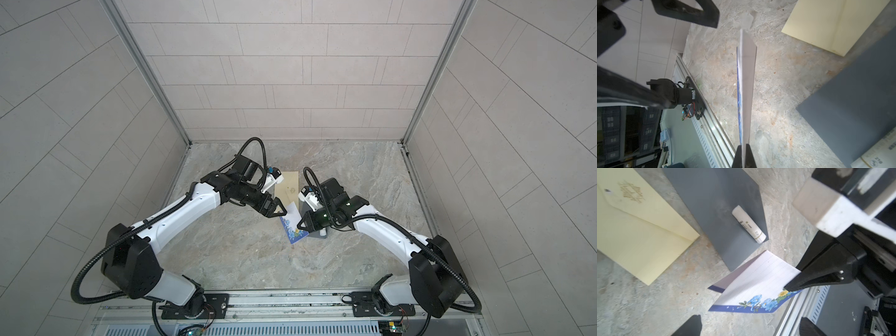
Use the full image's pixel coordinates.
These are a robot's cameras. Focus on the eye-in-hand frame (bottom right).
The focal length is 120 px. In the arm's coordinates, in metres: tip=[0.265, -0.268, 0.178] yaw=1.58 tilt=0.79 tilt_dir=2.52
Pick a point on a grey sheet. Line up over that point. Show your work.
Grey sheet: at (713, 198)
Where the gripper would land: (726, 306)
Offset right in the image ~ 0.009 m, ignoring height (the point only appears left of the landing spot because of the viewpoint)
Offset up in the image ~ 0.173 m
Image right, in the arm's axes = (cos(yaw), sin(yaw)) = (cos(1.58), sin(1.58)) = (-0.009, 1.000)
Image up, in the arm's axes = (-sin(yaw), cos(yaw)) = (-1.000, -0.009)
Move = offset right * image right + offset up * image up = 0.009 * (-0.009, 1.000) + 0.173 * (-1.000, -0.009) = (-0.173, 0.007) m
New position = tip + move = (0.265, -0.268) + (-0.173, 0.007) = (0.092, -0.261) m
Length of the move = sqrt((-0.173)**2 + 0.007**2) = 0.173 m
Lined up before moving (within 0.02 m)? 0.173 >= 0.02, so no
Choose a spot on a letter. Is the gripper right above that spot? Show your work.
Letter: at (757, 285)
Where the gripper would land: (726, 306)
Offset right in the image ~ 0.028 m
Offset up in the image ~ 0.020 m
Image right, in the arm's axes = (cos(yaw), sin(yaw)) = (cos(1.58), sin(1.58)) = (-0.009, 1.000)
Image up, in the arm's axes = (-sin(yaw), cos(yaw)) = (-1.000, -0.009)
Move = offset right * image right + offset up * image up = 0.028 * (-0.009, 1.000) + 0.020 * (-1.000, -0.009) = (-0.020, 0.028) m
New position = tip + move = (0.265, -0.268) + (-0.020, 0.028) = (0.245, -0.240) m
Length of the move = sqrt((-0.020)**2 + 0.028**2) = 0.034 m
Lined up (within 0.02 m)? 0.034 >= 0.02, so no
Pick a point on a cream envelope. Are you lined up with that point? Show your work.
Cream envelope: at (626, 217)
Where the gripper would land: (726, 306)
Offset right in the image ~ -0.117 m
Offset up in the image ~ 0.109 m
Image right, in the arm's axes = (cos(yaw), sin(yaw)) = (cos(1.58), sin(1.58)) = (-0.009, 1.000)
Image up, in the arm's axes = (-sin(yaw), cos(yaw)) = (-1.000, -0.009)
Move = offset right * image right + offset up * image up = -0.117 * (-0.009, 1.000) + 0.109 * (-1.000, -0.009) = (-0.108, -0.118) m
New position = tip + move = (0.265, -0.268) + (-0.108, -0.118) = (0.157, -0.386) m
Length of the move = sqrt((-0.108)**2 + (-0.118)**2) = 0.160 m
Lined up (within 0.02 m)? 0.160 >= 0.02, so no
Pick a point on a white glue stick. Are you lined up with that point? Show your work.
White glue stick: at (749, 224)
Where the gripper would land: (726, 306)
Offset right in the image ~ 0.087 m
Offset up in the image ~ 0.129 m
Image right, in the arm's axes = (cos(yaw), sin(yaw)) = (cos(1.58), sin(1.58)) = (-0.009, 1.000)
Image up, in the arm's axes = (-sin(yaw), cos(yaw)) = (-1.000, -0.009)
Move = offset right * image right + offset up * image up = 0.087 * (-0.009, 1.000) + 0.129 * (-1.000, -0.009) = (-0.130, 0.086) m
New position = tip + move = (0.265, -0.268) + (-0.130, 0.086) = (0.135, -0.182) m
Length of the move = sqrt((-0.130)**2 + 0.086**2) = 0.156 m
Lined up (within 0.02 m)? 0.156 >= 0.02, so no
